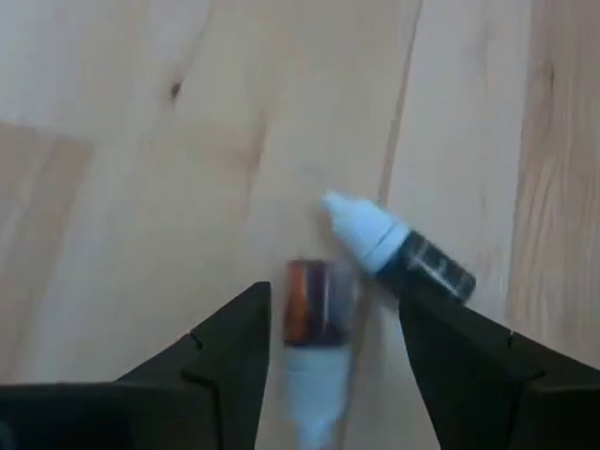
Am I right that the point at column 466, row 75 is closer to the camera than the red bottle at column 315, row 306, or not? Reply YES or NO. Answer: NO.
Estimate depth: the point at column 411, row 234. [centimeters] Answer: 11.5 cm.
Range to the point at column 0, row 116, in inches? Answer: It's roughly 5.0 in from the lens.
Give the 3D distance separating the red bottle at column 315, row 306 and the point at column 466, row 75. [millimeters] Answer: approx 102 mm
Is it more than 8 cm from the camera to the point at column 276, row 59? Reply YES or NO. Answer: YES.
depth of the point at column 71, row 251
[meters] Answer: 0.120 m or so.
